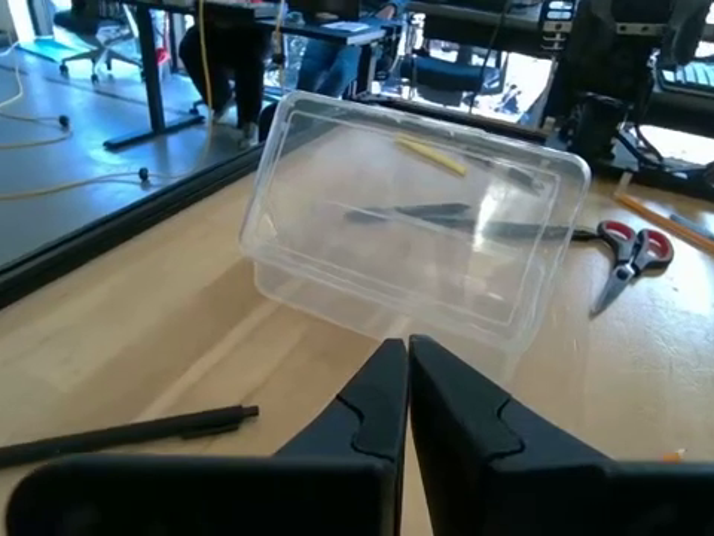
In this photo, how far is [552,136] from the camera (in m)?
0.724

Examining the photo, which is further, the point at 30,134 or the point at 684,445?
the point at 30,134

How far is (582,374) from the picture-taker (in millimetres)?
333

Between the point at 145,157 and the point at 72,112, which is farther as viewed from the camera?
the point at 72,112

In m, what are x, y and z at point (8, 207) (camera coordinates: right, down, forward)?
(-1.444, -0.249, 1.955)

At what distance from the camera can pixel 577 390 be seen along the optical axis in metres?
0.319

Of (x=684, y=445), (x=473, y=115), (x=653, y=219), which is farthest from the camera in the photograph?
(x=473, y=115)

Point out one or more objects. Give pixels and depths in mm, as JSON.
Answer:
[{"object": "box", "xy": [412, 224], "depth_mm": 288}]

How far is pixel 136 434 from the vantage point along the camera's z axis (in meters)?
0.252

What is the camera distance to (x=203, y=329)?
12.92 inches

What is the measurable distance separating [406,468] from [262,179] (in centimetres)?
19.0

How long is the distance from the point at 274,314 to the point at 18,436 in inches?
6.46

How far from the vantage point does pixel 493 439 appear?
61 millimetres

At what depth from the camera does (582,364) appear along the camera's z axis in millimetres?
342

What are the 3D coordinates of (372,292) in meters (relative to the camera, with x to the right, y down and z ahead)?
(0.009, 0.015, 0.291)

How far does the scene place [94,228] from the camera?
1.276 ft

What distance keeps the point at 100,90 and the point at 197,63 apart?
4.266 feet

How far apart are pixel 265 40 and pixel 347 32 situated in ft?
2.257
